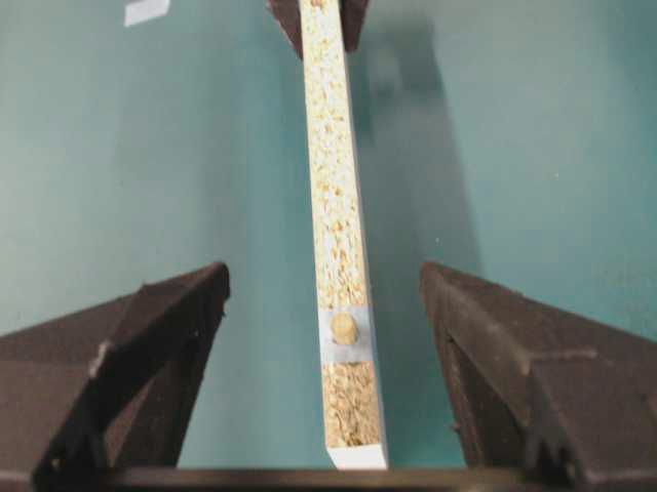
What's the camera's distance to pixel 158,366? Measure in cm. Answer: 11.8 cm
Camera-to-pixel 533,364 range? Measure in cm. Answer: 8.9 cm
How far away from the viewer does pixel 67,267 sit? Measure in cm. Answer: 29.8 cm
